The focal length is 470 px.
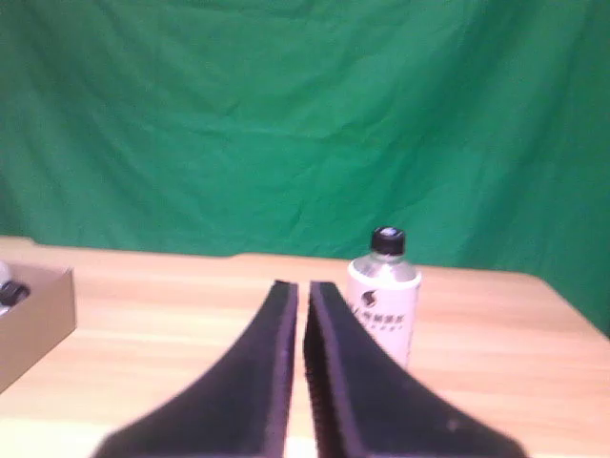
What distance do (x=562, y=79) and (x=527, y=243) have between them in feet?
1.208

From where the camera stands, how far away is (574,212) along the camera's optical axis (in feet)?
3.420

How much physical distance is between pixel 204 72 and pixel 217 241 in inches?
15.35

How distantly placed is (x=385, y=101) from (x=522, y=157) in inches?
12.96

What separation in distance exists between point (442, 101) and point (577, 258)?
1.542 feet

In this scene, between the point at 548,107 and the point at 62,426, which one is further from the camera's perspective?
the point at 548,107

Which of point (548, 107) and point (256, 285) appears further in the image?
point (548, 107)

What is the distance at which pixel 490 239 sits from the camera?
110.5 cm

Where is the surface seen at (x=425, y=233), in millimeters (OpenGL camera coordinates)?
(288, -52, -1105)

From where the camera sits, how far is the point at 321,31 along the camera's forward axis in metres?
0.960

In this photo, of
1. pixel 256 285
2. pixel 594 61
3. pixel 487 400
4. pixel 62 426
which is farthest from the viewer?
pixel 594 61

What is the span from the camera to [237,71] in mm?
984

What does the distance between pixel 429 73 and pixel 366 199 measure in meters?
0.302

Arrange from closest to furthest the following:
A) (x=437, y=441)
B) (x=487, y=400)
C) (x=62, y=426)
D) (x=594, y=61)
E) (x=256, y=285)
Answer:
(x=437, y=441) < (x=62, y=426) < (x=487, y=400) < (x=256, y=285) < (x=594, y=61)

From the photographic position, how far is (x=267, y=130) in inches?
40.46

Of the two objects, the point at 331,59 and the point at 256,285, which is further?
the point at 331,59

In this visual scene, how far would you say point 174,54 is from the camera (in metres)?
0.968

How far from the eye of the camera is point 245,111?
1.014 meters

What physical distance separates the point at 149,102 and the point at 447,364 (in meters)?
0.786

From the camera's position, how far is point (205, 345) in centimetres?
55.1

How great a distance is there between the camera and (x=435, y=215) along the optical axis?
1090mm

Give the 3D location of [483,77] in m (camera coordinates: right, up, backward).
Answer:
(0.380, 0.282, -0.995)

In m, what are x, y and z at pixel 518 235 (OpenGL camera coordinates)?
(0.498, -0.055, -1.096)
